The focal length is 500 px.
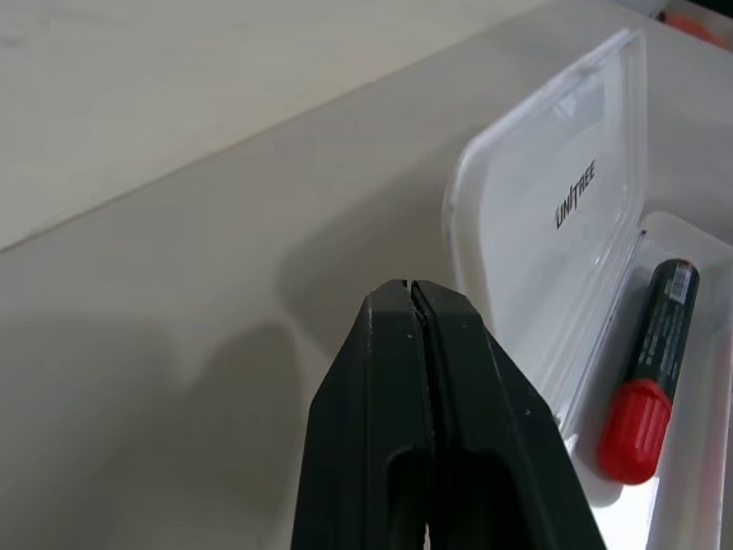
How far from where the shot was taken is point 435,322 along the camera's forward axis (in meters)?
0.074

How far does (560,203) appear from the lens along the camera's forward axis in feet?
0.543

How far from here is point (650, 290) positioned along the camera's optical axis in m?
0.216

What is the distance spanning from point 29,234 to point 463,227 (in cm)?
15.9

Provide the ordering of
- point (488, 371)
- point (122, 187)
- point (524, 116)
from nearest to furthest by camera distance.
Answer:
1. point (488, 371)
2. point (524, 116)
3. point (122, 187)

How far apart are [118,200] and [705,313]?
0.258 meters

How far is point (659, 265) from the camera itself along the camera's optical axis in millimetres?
229

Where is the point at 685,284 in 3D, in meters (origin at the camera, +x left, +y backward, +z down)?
(-0.138, -0.212, 0.004)

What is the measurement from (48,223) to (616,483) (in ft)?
0.717

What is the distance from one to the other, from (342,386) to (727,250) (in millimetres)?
264

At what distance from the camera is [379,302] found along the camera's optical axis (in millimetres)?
81

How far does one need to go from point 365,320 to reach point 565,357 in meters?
0.130

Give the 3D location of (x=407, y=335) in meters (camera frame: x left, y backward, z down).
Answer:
(-0.006, -0.072, 0.009)

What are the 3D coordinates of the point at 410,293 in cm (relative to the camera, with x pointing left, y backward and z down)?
(-0.8, -8.8, 0.3)

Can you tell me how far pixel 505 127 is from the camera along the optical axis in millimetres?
119

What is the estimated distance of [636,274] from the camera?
24.0 centimetres

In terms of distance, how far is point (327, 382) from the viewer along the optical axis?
6.9 centimetres

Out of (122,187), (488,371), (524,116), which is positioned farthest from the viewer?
(122,187)

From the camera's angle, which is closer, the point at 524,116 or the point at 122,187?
the point at 524,116

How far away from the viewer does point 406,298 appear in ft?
0.270

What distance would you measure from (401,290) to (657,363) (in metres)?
0.136

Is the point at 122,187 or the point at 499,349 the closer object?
the point at 499,349

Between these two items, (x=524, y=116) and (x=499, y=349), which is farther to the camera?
(x=524, y=116)
